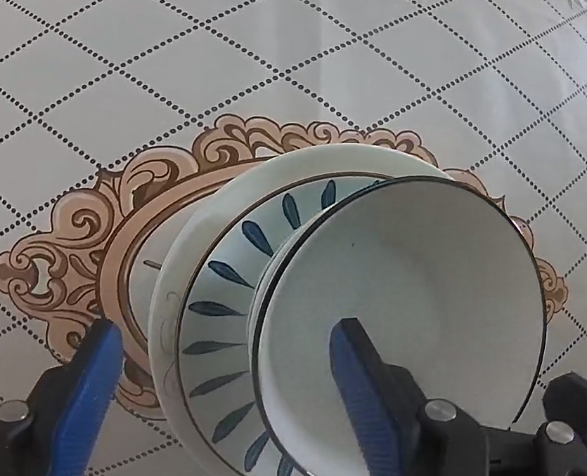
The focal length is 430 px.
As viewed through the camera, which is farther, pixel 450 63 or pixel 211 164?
pixel 450 63

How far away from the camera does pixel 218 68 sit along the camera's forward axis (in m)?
0.248

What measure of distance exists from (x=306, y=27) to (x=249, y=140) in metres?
0.087

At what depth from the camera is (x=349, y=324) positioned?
0.114m

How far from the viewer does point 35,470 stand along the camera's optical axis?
0.200 feet

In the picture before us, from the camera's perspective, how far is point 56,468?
2.52 inches

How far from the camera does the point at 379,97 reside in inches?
10.37

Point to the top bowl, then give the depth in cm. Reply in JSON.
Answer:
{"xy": [404, 297], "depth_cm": 15.5}

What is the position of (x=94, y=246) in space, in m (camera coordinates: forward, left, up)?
(0.235, 0.117, -0.006)

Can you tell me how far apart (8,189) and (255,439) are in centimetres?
21.3

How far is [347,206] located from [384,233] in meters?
0.021

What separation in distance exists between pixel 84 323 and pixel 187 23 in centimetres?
20.1

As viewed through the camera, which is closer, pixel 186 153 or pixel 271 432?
pixel 271 432

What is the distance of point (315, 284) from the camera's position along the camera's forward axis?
5.54 inches

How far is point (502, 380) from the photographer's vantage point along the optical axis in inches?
5.72

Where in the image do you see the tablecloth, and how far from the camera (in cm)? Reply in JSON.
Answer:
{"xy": [151, 30], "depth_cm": 24.1}

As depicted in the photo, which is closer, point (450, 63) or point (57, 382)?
point (57, 382)

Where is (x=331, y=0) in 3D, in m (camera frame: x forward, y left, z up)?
(0.260, -0.031, 0.160)

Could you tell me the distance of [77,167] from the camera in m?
0.233
